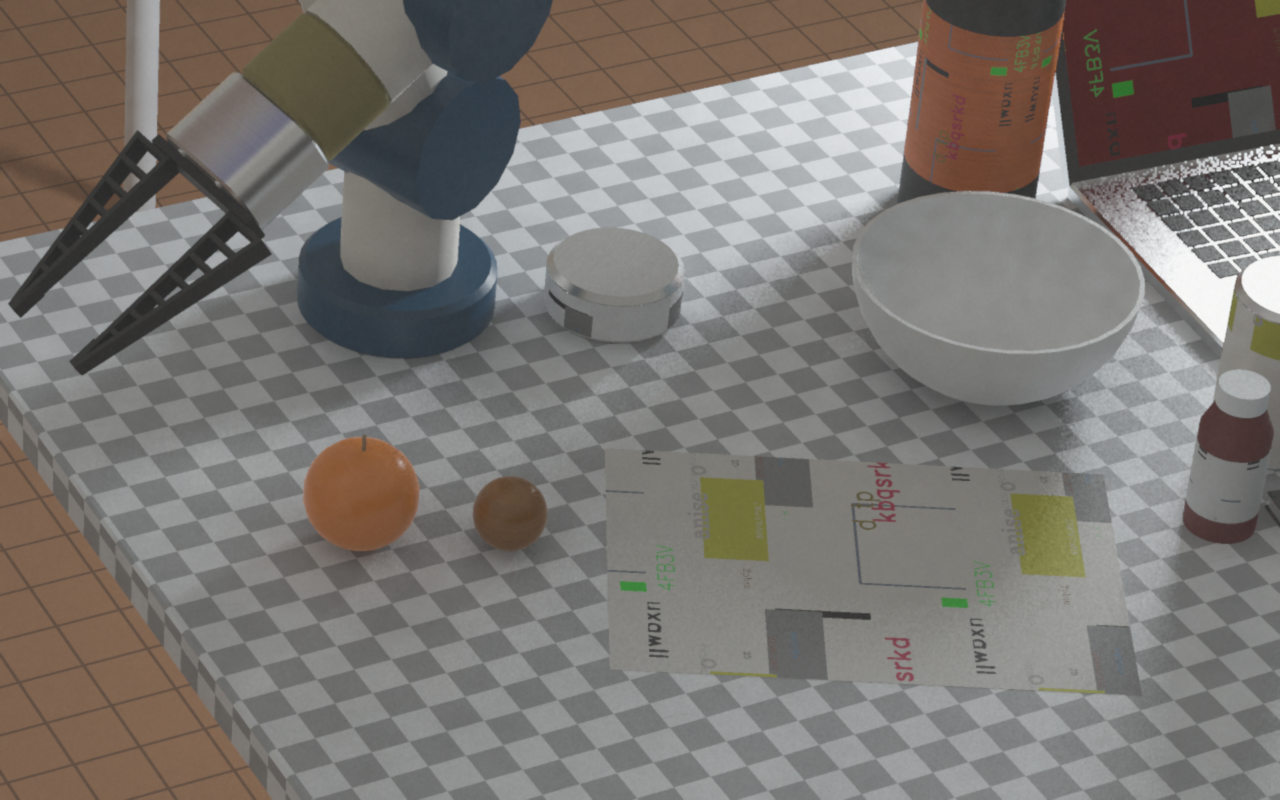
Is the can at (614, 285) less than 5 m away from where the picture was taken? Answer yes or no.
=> Yes
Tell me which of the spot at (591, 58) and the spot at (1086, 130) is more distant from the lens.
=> The spot at (591, 58) is further.
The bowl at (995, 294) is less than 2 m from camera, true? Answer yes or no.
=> No
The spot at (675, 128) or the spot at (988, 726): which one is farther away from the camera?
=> Looks like the spot at (675, 128).
